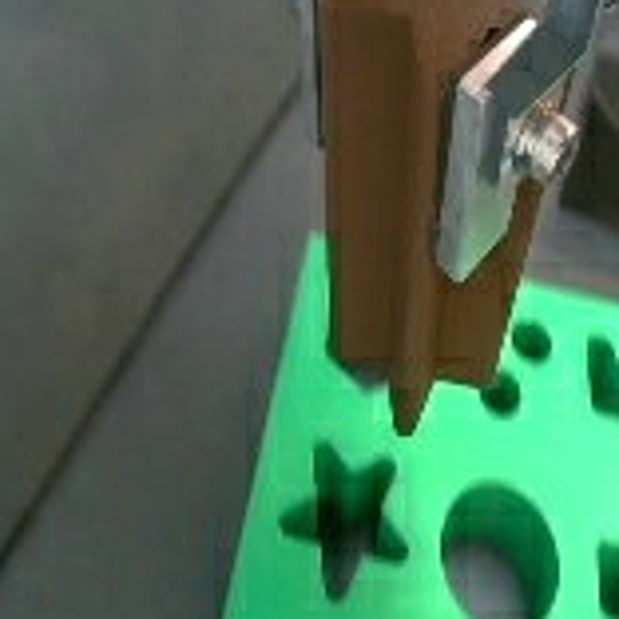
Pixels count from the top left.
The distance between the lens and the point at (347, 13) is 5.1 inches.
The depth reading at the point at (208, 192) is 16.5 inches.
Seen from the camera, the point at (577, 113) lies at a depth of 19.0 inches.
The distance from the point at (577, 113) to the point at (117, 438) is 15.2 inches.
